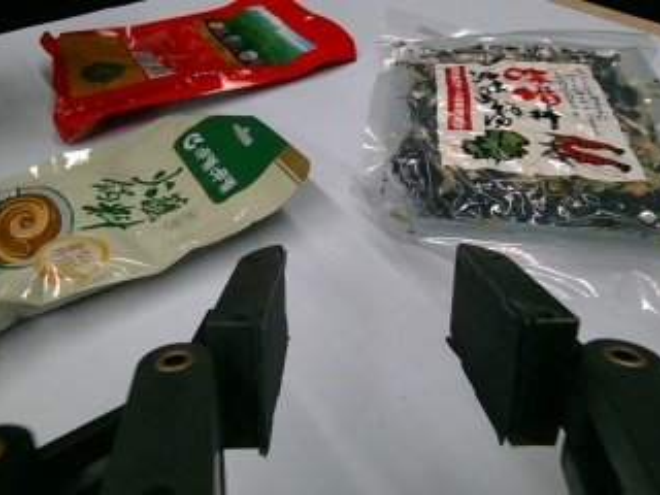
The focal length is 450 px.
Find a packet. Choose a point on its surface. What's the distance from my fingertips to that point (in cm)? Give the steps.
Where the fingertips would meet: at (366, 282), depth ≈ 11.2 cm
Packet: at (256, 42), depth ≈ 36.2 cm
Ahead = object depth - fingertip depth = 36.2 - 11.2 = 25.0 cm
Right of the fingertips ≈ -6.9 cm
Down from the fingertips ≈ -17.6 cm
Distance = √(ahead² + right² + down²) = √(25.0² + (-6.9)² + (-17.6)²) = 31.3 cm
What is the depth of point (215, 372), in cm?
7.1
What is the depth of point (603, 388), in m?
0.060
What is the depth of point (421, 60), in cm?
30.9
